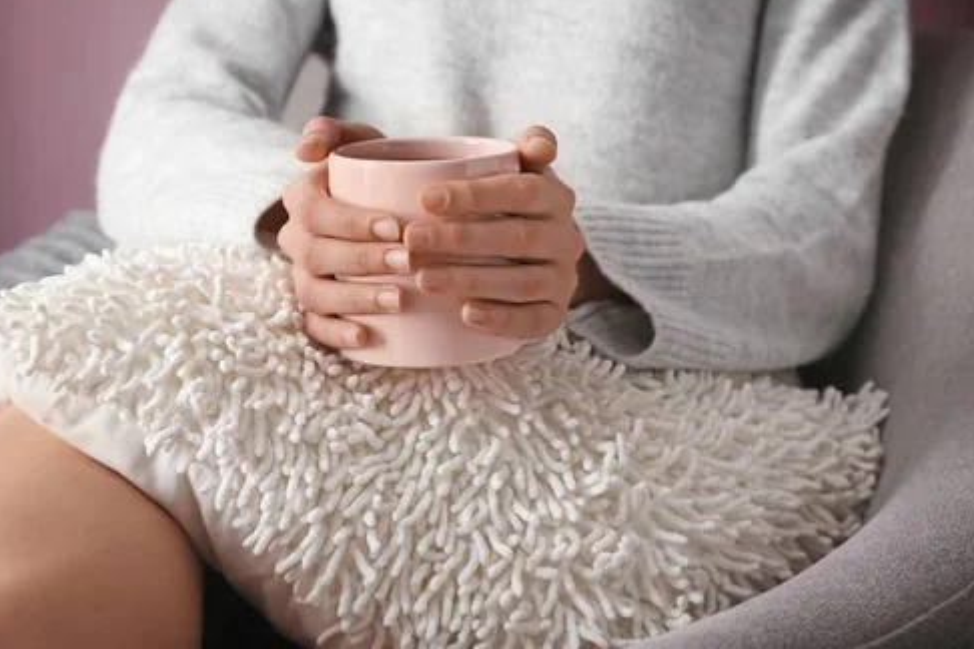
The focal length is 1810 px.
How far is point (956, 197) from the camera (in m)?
0.99
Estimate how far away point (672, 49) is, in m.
1.03
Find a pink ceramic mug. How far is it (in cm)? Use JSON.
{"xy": [399, 197], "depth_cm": 76.6}
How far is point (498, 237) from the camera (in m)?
0.78
